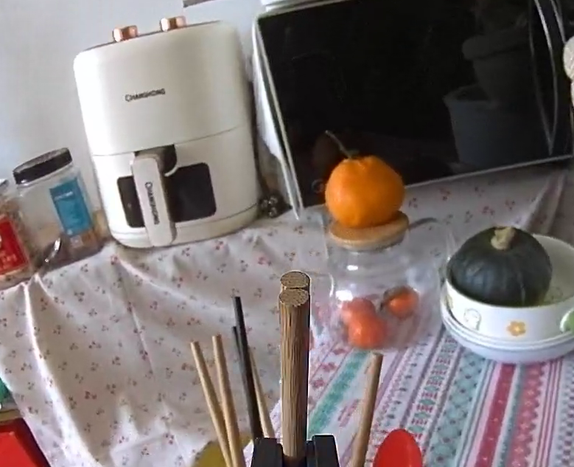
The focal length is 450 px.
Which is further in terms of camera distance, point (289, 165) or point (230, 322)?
point (230, 322)

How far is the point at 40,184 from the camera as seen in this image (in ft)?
2.426

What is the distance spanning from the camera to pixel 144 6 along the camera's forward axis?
0.879 meters

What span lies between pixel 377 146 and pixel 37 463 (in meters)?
0.867

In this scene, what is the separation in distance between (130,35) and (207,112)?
0.170m

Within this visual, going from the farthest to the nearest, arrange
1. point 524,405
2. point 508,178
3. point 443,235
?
point 508,178, point 443,235, point 524,405

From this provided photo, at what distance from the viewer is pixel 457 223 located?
0.731 metres

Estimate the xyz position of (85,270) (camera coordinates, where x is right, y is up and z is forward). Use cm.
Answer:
(-28.8, -4.8, 74.5)

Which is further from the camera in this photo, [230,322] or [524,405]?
[230,322]

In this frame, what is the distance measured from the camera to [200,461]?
2.475ft

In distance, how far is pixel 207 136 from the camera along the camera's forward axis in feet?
2.341

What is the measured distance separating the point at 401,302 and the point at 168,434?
389mm

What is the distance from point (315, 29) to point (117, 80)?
0.263 metres

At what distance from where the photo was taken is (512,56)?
2.060 feet

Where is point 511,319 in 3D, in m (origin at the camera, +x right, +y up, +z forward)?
(0.206, -0.075, 0.469)

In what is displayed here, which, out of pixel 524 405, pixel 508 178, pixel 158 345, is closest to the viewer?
pixel 524 405

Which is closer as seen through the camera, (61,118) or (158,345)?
(158,345)

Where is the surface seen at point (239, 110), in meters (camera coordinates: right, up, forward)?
(-0.066, 0.172, 0.746)

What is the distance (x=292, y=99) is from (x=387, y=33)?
138 mm

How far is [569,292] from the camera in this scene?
1.605ft

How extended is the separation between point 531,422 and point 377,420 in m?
0.143

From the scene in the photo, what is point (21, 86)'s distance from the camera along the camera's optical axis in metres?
0.910

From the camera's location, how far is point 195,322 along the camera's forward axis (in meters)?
0.778
